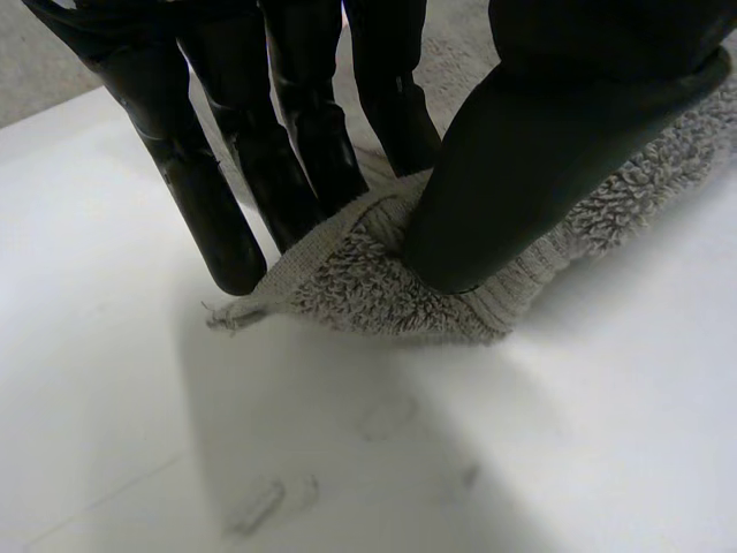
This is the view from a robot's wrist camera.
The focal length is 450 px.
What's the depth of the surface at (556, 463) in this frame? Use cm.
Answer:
About 10.4 cm
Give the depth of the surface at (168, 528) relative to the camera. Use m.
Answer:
About 0.117 m
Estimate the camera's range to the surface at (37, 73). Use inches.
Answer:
About 19.3 in
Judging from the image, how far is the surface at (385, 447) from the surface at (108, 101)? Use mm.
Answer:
About 495 mm
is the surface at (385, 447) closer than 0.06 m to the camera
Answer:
No
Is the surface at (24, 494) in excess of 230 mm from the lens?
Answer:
No
